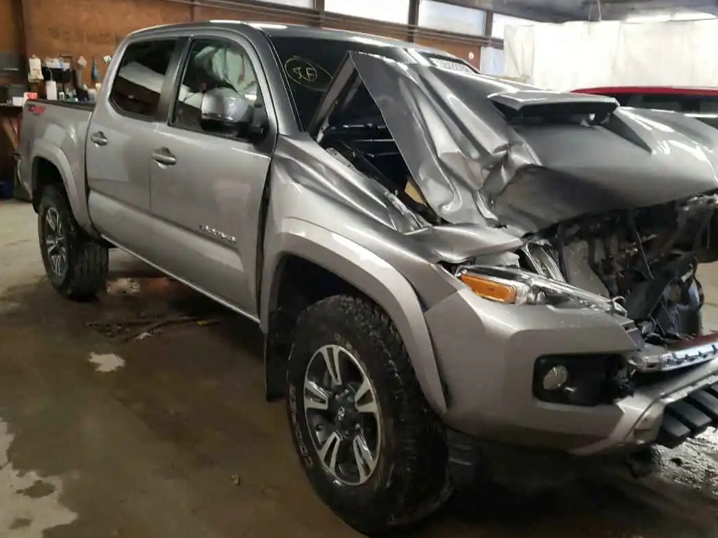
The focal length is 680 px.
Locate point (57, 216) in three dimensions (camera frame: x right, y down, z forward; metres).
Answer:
(-2.05, -0.36, 4.69)

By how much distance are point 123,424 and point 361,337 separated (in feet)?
4.95

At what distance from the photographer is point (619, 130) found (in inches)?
110

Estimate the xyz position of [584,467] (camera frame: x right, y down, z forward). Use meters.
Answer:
(0.68, 0.60, 2.01)

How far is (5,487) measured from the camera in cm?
259

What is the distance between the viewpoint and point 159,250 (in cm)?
357

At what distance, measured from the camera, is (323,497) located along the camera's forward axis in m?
2.43

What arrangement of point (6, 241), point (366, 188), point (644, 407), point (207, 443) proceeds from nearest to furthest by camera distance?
1. point (644, 407)
2. point (366, 188)
3. point (207, 443)
4. point (6, 241)

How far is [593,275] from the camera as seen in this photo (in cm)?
245

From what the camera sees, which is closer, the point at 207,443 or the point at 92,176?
the point at 207,443

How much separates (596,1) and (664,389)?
13415 mm

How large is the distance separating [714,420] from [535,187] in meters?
0.91

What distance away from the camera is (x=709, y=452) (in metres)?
3.05

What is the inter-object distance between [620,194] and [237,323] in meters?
2.86

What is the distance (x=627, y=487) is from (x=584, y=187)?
132 cm

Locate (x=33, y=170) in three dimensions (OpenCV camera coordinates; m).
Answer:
(-2.30, -0.69, 4.87)

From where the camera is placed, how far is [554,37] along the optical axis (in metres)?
10.8

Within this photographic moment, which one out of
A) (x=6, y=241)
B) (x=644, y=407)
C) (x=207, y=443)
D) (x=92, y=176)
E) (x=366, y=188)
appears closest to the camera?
(x=644, y=407)

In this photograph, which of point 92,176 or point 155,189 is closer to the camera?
point 155,189

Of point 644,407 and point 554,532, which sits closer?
point 644,407

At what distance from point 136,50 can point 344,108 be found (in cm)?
195

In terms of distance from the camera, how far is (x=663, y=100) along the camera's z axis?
755 cm

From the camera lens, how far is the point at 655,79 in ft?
32.5
